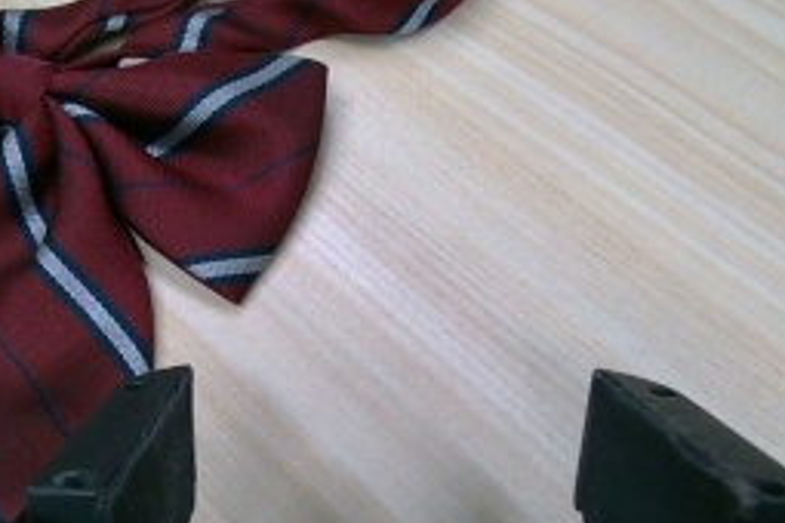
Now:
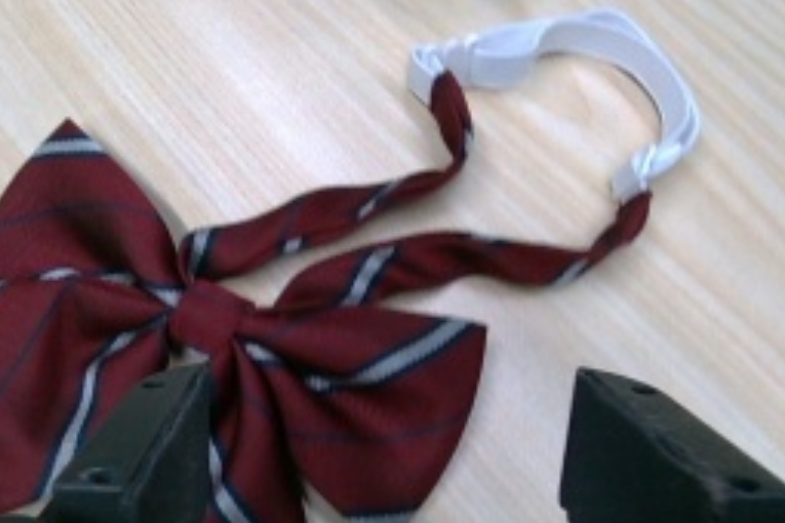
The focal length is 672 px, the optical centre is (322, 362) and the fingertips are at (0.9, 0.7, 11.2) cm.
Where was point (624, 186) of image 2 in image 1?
out of view
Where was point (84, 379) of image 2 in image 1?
out of view
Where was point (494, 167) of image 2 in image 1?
out of view
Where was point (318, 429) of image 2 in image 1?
[145, 177]
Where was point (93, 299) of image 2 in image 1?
out of view
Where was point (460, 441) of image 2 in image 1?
[309, 185]
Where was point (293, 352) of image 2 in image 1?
[111, 101]
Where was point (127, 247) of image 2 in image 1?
out of view
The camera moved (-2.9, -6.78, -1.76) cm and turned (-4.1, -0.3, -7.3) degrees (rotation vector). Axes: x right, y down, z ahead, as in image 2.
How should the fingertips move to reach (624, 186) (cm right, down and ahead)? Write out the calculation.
Same point in image 1: out of view, so can't triangulate
Estimated depth ≈ 18.0 cm
Right of the camera = (x - centre x) * depth / focal length = (624 - 322) * 18.0 / 672 = 8.1 cm
Down from the camera = (y - centre y) * depth / focal length = (186 - 362) * 18.0 / 672 = -4.7 cm
From the fingertips = (right, down, depth) - fingertips = (8.1, -4.7, 18.0) - (0.9, 0.7, 11.2) = (7.2, -5.4, 6.8) cm
Is that point where the fingertips would close? no
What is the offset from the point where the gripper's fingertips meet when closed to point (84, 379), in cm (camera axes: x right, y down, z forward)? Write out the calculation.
Same point in image 1: out of view, so can't triangulate
Estimated depth ≈ 15.7 cm
Right of the camera = (x - centre x) * depth / focal length = (84 - 322) * 15.7 / 672 = -5.6 cm
Down from the camera = (y - centre y) * depth / focal length = (379 - 362) * 15.7 / 672 = 0.4 cm
From the fingertips = (right, down, depth) - fingertips = (-5.6, 0.4, 15.7) - (0.9, 0.7, 11.2) = (-6.5, -0.3, 4.5) cm
Is that point where the fingertips would close? no
